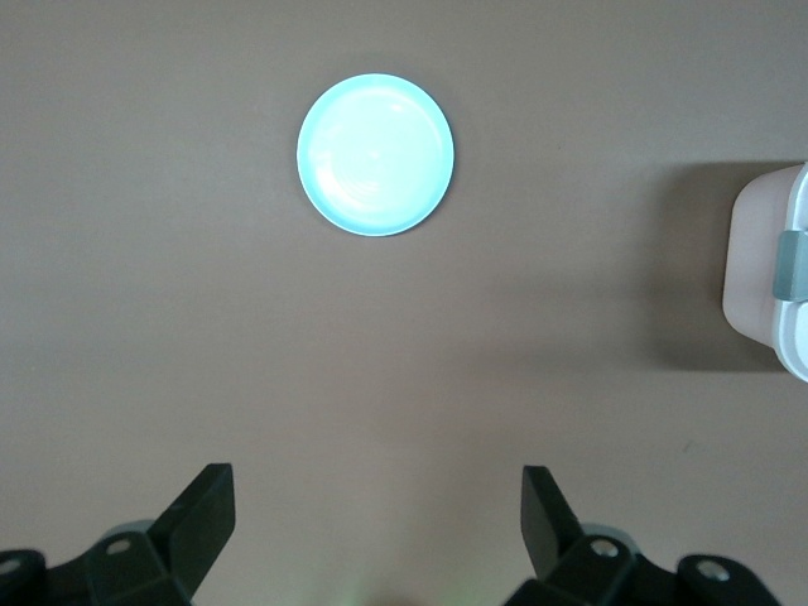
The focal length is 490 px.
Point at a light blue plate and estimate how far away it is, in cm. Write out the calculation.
Pixel: (374, 155)
Opposite edges: (375, 73), (375, 236)
Apparent size = 236 - 73 = 163 px
Physical size ~ 18.8 cm
Depth = focal length * physical size / apparent size = 490 * 18.8 / 163 = 56.5 cm
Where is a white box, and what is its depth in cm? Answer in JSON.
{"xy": [773, 272], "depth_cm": 48.5}
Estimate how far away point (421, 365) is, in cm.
63.7
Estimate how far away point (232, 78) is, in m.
0.586
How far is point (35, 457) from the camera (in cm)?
68.2
